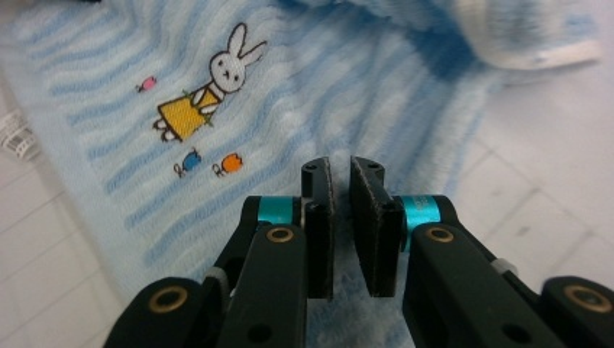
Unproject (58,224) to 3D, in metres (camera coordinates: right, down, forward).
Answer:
(-0.095, 0.019, 0.120)

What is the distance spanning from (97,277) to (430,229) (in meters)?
0.112

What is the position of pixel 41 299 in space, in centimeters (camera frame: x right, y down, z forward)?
(-9.3, 4.4, 10.9)

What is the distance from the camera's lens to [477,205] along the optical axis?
4.31 inches

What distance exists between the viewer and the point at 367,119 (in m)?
0.112

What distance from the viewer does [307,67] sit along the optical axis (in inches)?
5.18

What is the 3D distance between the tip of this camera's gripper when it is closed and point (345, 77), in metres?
0.048

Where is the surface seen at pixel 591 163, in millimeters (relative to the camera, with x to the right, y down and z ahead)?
(102, -4, 112)

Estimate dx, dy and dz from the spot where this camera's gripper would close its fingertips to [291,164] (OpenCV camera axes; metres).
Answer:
(-0.014, -0.009, -0.009)

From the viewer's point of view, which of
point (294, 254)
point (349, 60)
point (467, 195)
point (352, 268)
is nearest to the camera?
point (294, 254)

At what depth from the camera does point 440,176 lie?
100mm

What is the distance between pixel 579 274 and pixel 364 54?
0.354ft

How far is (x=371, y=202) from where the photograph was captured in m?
0.078

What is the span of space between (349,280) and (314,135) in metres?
0.050

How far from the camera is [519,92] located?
127 millimetres

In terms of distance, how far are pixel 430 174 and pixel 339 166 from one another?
2.8 cm

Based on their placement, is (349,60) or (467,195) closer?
(467,195)

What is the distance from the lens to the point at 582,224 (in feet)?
0.341

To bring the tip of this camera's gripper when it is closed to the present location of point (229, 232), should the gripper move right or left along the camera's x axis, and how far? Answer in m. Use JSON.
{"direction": "left", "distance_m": 0.033}

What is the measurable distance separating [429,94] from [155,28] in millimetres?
128

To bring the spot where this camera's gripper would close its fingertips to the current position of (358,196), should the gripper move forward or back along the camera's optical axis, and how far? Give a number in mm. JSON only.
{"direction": "back", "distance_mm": 22}

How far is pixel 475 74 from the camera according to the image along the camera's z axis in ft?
0.426

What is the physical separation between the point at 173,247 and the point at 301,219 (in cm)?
4.5

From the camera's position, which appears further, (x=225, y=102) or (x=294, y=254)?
(x=225, y=102)

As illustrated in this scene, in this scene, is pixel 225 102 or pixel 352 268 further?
pixel 225 102

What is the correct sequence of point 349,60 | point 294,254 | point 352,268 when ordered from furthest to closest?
point 349,60 → point 352,268 → point 294,254

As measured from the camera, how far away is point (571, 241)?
102 millimetres
